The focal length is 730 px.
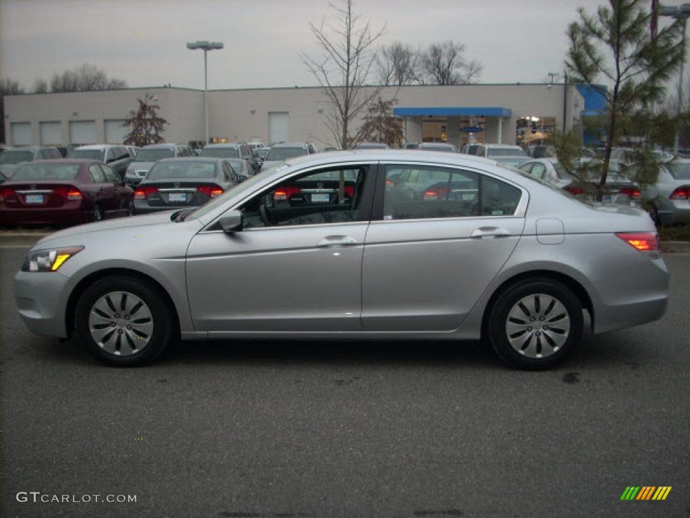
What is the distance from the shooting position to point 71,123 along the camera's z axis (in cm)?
5966

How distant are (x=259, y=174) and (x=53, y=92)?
6175 centimetres

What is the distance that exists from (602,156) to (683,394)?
24.3 ft

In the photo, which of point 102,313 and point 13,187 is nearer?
point 102,313

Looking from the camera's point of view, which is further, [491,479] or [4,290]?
[4,290]

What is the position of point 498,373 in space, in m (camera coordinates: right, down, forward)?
(1.17, 0.88, 5.59)

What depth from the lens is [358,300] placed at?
5496mm

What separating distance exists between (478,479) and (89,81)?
8053cm

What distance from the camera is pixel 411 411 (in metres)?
4.79

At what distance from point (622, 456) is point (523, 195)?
7.35 ft

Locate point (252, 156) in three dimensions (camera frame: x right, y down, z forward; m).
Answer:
(-3.79, -4.18, 29.89)

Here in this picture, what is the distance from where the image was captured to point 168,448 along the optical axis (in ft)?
13.8

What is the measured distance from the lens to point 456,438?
14.3 ft

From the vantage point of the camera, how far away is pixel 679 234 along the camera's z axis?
40.3ft

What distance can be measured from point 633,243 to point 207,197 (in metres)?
8.13

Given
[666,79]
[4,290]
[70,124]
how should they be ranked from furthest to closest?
1. [70,124]
2. [666,79]
3. [4,290]

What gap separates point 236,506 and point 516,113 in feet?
172

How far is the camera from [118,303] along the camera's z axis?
554 cm

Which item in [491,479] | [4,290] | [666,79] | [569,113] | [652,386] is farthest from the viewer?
[569,113]

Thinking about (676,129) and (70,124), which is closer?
(676,129)

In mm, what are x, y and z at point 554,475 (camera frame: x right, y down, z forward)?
(1115, 1147, 3881)

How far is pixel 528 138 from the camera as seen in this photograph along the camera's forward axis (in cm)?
5362

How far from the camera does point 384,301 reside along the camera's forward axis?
5.51m
